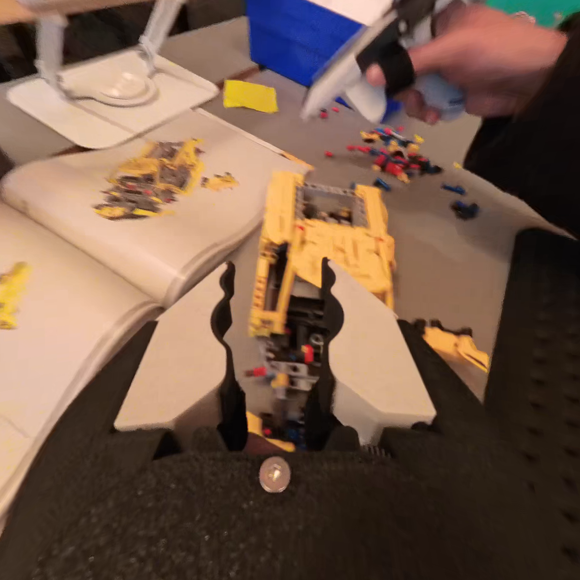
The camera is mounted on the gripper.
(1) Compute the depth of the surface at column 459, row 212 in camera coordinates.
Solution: The depth is 35 cm.
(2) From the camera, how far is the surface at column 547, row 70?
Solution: Its depth is about 21 cm.
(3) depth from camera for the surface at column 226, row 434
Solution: Maybe 16 cm.
